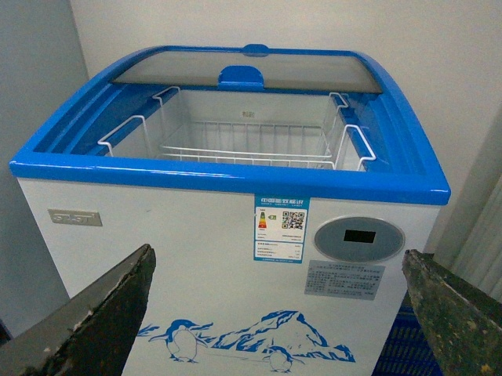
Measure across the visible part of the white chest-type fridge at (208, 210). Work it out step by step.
Actual size ≈ 51.3 cm
Endpoints: (32, 210), (438, 210)
Size in the image = 438 - 32 = 406 px
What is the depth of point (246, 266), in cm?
41.8
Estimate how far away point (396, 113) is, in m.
0.46
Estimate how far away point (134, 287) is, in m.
0.08
